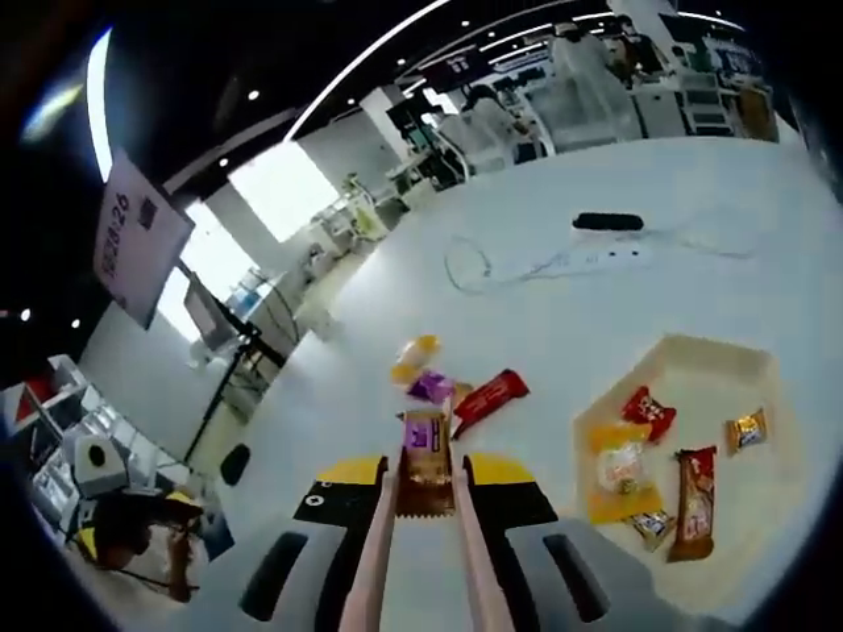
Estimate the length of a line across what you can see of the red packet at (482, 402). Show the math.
Actual size ≈ 7.2 cm
Endpoints: (459, 417), (521, 378)
Apparent size = √((521 − 459)² + (417 − 378)²) = 73 px
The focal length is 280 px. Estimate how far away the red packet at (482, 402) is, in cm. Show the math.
Distance = focal length × actual size / apparent size = 280 × 7.2 / 73 = 27.6 cm
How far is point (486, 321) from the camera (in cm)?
36.0
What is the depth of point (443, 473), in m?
0.109
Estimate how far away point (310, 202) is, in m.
4.467
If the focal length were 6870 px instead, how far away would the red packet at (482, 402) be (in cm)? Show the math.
Distance = focal length × actual size / apparent size = 6870 × 7.2 / 73 = 677.6 cm
